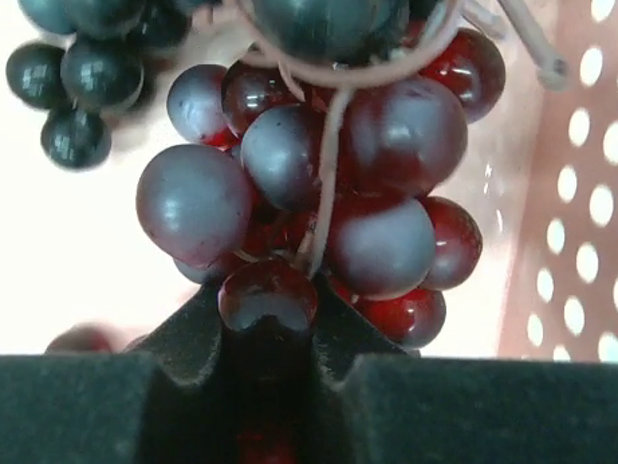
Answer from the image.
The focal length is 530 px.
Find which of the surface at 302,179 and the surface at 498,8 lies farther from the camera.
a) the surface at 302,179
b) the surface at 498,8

b) the surface at 498,8

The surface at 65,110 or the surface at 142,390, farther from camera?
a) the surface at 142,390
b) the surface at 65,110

b) the surface at 65,110

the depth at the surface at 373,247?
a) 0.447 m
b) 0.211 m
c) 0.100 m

c) 0.100 m

